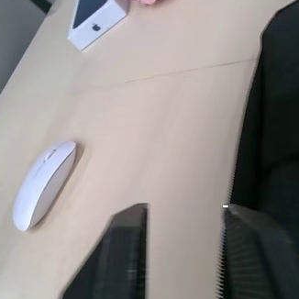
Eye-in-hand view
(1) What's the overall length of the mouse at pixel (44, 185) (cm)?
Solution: It's 10.9 cm long.
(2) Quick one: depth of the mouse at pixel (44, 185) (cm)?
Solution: About 37.0 cm from the camera.
